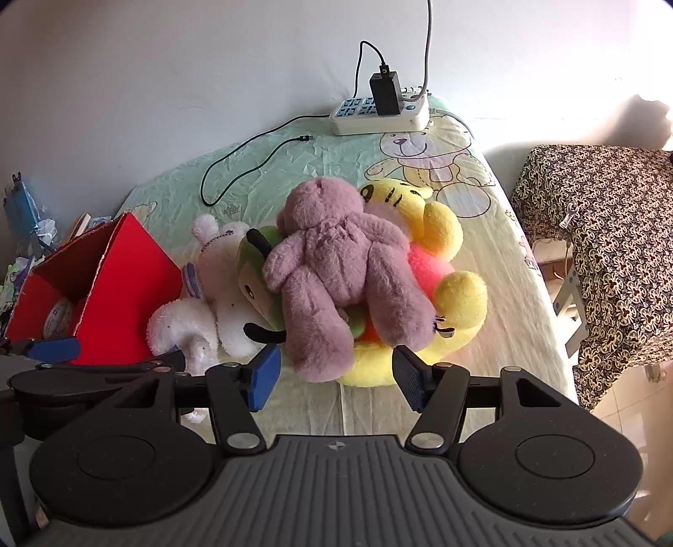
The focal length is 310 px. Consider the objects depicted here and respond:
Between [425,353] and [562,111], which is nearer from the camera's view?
[425,353]

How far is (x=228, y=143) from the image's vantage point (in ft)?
2.048

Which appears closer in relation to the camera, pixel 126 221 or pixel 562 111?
pixel 126 221

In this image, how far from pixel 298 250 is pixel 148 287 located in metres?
0.224

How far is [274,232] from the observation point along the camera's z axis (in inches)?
9.72

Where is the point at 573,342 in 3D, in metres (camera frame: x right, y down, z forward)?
(0.595, 0.176, 0.619)

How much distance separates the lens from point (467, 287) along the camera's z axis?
17.4 centimetres

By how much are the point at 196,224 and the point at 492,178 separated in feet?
1.209

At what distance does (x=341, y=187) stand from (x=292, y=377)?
0.555 ft

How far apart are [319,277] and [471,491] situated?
0.540 ft

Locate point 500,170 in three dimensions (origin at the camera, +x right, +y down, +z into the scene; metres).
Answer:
(0.393, -0.249, 0.662)

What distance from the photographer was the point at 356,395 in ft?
0.807

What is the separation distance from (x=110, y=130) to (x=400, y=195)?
0.727 meters

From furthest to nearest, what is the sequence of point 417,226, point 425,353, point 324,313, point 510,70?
point 510,70
point 417,226
point 425,353
point 324,313

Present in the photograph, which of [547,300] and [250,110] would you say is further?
[250,110]

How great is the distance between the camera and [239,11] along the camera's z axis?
39.5 cm

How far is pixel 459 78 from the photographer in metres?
0.499

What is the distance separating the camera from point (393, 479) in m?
0.046

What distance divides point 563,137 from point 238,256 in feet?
2.510

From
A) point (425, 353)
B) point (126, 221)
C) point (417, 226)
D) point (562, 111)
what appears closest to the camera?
point (425, 353)

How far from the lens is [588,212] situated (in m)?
0.422

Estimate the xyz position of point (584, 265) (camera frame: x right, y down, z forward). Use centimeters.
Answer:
(44.6, -1.4, 44.2)

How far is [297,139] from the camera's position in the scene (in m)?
0.529
